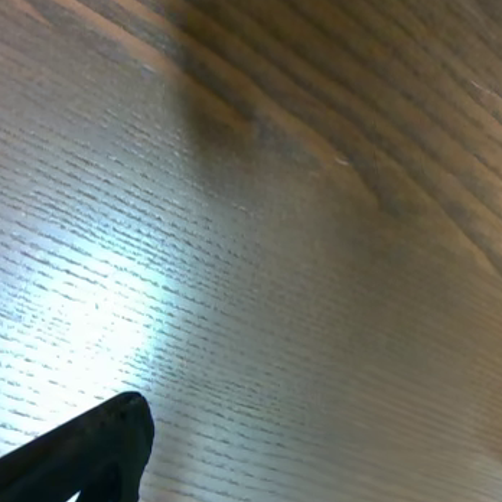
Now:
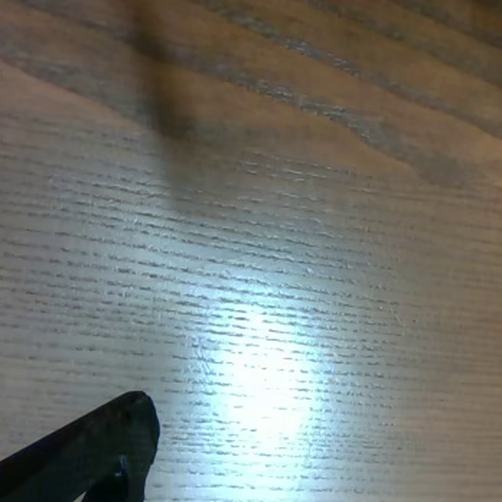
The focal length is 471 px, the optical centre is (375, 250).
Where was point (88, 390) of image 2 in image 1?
[384, 413]
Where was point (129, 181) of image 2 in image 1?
[473, 295]
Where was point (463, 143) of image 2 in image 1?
out of view
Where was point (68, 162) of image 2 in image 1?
[452, 278]
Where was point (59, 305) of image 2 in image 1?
[402, 356]
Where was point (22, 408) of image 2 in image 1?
[343, 417]
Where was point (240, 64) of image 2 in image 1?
out of view
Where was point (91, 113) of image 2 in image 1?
[476, 257]
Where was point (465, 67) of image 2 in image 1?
out of view
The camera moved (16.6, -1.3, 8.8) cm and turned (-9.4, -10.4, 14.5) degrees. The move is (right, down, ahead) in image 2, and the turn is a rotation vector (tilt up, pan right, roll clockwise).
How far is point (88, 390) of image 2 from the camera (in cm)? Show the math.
In image 1: (384, 413)
Lens distortion: small
Without the rotation = (384, 413) rotated by (9.4, 10.4, -14.5) degrees = (499, 316)
Shift in x = 499 - 88 = 411 px
Pixels from centre = 499 - 375 = 124 px
Depth = (focal length * move right - pixels from centre * move ahead) / shift = (471 * 16.6 - 124 * 8.8) / 411 = (7818.6 - 1091.2) / 411 = 6727.4 / 411 = 16.4 cm
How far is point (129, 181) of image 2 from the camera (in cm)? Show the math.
In image 1: (473, 295)
Lens distortion: small
Without the rotation = (473, 295) rotated by (9.4, 10.4, -14.5) degrees = (565, 180)
Shift in x = 565 - 129 = 436 px
Pixels from centre = 565 - 375 = 190 px
Depth = (focal length * move right - pixels from centre * move ahead) / shift = (471 * 16.6 - 190 * 8.8) / 436 = (7818.6 - 1672) / 436 = 6146.6 / 436 = 14.1 cm
